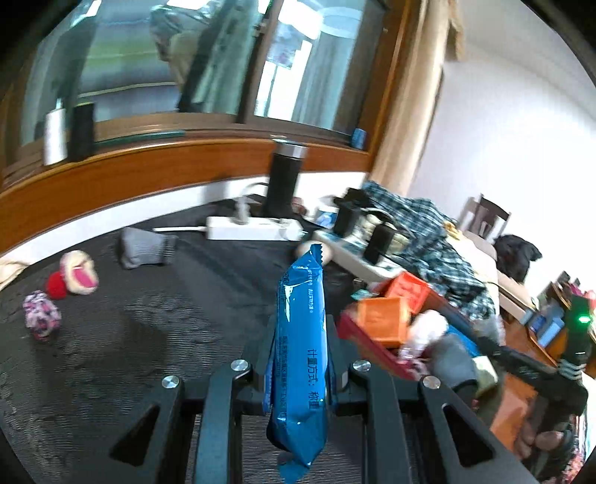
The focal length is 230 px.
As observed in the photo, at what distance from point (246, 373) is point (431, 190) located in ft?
8.757

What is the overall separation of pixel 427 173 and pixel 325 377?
2.662 m

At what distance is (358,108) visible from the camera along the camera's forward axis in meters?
1.002

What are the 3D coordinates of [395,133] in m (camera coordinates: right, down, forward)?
(0.503, -0.685, 1.014)

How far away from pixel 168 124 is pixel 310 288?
584mm

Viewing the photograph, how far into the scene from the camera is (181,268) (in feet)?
1.074

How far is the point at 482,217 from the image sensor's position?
1.823 m

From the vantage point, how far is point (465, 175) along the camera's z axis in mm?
1843

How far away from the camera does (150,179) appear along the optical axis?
38.7 centimetres

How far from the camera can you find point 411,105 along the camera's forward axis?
2.979 feet

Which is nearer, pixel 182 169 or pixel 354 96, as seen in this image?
pixel 182 169

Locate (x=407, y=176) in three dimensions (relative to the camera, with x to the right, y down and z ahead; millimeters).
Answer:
(638, -512, 1205)

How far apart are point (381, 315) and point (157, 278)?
31.3 centimetres

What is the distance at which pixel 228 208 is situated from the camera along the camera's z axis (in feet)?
1.748

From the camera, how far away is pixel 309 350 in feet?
0.279

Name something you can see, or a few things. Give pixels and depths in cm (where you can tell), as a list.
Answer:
- white power strip (253, 228): 43.1 cm
- black tumbler (283, 182): 44.8 cm
- red ball (56, 287)
- grey sock (143, 248): 28.4 cm
- pink patterned sock ball (41, 315)
- red container (367, 341): 23.3 cm

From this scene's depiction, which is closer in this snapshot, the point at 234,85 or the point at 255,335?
the point at 255,335

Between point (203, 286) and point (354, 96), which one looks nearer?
point (203, 286)
